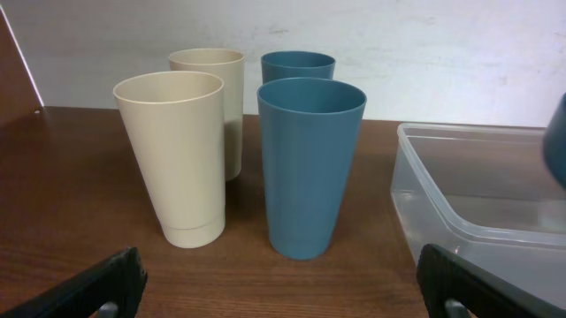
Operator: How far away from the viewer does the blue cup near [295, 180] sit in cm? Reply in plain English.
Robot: 23.8 centimetres from the camera.
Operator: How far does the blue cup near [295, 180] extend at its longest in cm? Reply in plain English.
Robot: Best guess, 18.1 centimetres.
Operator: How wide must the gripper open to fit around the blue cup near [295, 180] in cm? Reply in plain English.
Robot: I'd say 7.5 centimetres.
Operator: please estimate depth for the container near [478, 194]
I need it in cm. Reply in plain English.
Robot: Estimated at 39.0 centimetres.
